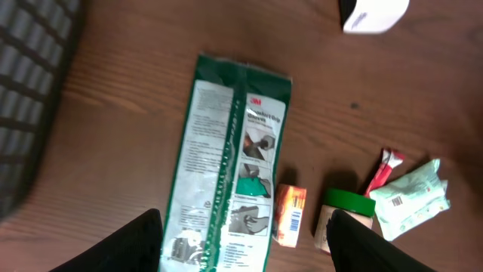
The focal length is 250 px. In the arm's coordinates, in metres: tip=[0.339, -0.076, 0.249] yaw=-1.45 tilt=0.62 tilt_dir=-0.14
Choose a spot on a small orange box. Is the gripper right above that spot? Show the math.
Small orange box: pixel (290, 193)
Spot straight below the gripper: (211, 187)
Error right in the picture ~ 0.102 m
Error up in the picture ~ -0.008 m
Picture right, in the arm's axes = (cos(yaw), sin(yaw)) = (cos(-1.45), sin(-1.45)) = (0.121, -0.993)
Picture up, in the arm's axes = (-sin(yaw), cos(yaw)) = (0.993, 0.121)
Move = error right * picture right + error up * picture up = 0.102 * (0.121, -0.993) + (-0.008) * (0.993, 0.121) = (0.004, -0.102) m
Goal = tip + move = (0.339, -0.076) + (0.004, -0.102) = (0.343, -0.178) m
Length of the move = sqrt(0.004**2 + (-0.102)**2) = 0.102 m
Lined up (within 0.02 m)? 0.102 >= 0.02, so no
